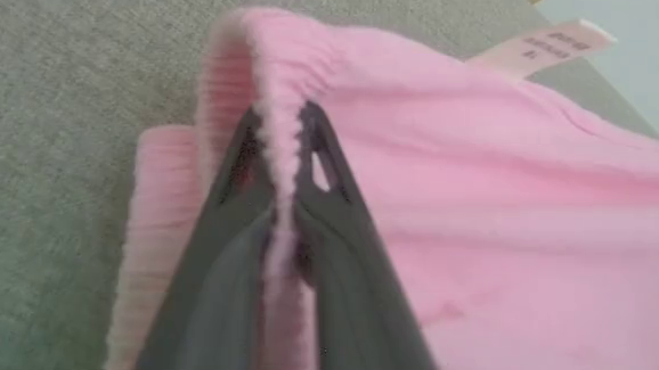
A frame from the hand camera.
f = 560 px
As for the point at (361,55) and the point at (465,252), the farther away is the point at (465,252).
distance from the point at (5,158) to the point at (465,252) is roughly 13.0 cm
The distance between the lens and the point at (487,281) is 18.2 cm.
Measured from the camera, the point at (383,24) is 20.6 cm away.
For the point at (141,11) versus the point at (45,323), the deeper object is the point at (141,11).
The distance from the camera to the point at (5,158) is 10.3 cm.
